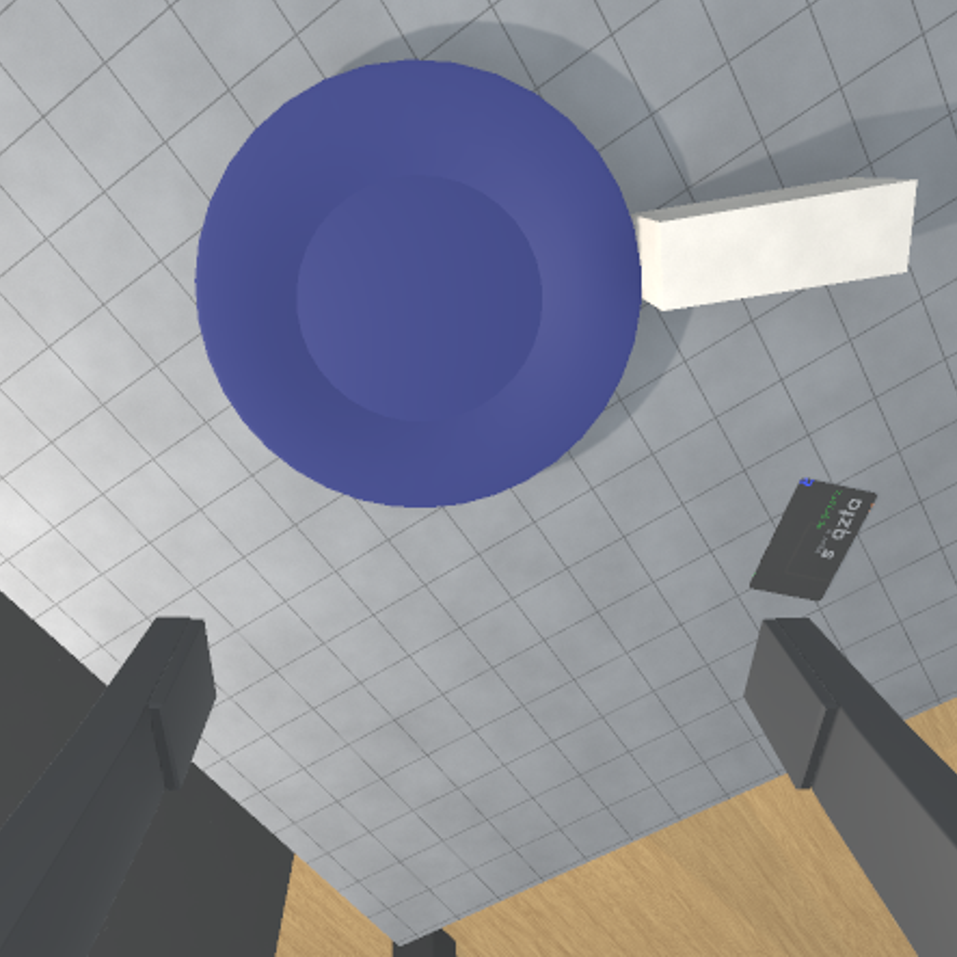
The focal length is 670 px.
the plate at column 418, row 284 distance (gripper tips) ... 27.9 centimeters.
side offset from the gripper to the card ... 24.4 centimeters right.
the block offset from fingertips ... 15.5 centimeters right / 4.6 centimeters up / 23.2 centimeters forward.
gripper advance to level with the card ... 28.0 centimeters.
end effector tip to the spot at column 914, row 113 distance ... 38.8 centimeters.
